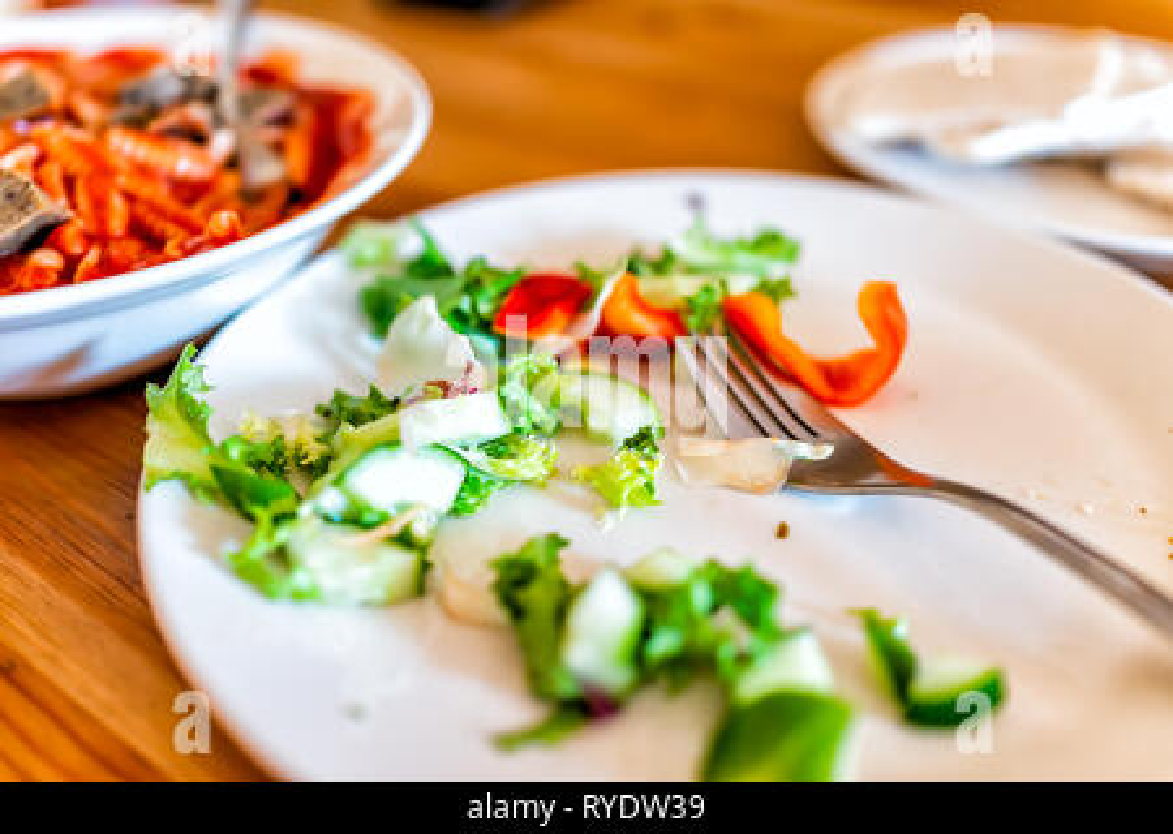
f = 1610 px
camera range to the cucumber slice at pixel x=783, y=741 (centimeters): 31.2
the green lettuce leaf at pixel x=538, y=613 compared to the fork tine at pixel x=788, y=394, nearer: green lettuce leaf
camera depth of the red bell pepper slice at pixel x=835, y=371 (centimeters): 43.9
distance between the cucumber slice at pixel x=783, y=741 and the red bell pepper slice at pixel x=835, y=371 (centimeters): 15.0
